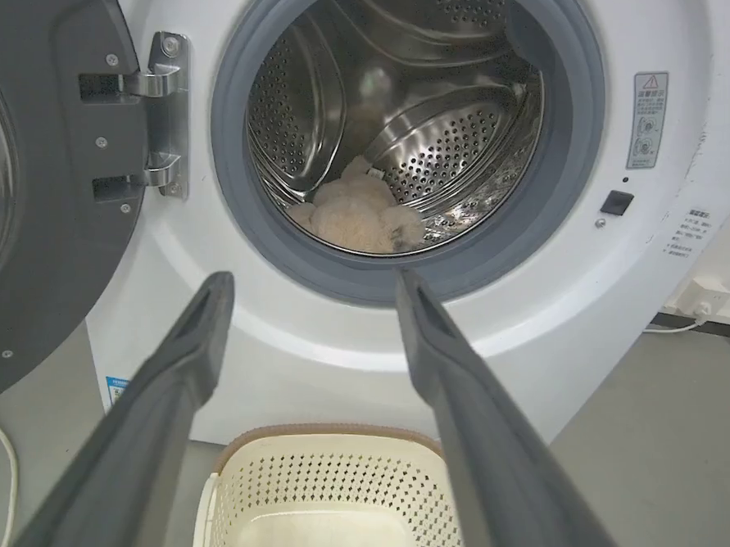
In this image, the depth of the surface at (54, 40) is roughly 8.5 in.
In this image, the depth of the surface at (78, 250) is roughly 11.6 in.
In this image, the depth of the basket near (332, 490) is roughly 21.7 in.
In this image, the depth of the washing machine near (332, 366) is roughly 18.6 in.
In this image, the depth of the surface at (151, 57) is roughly 11.7 in.
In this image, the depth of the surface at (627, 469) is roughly 29.7 in.
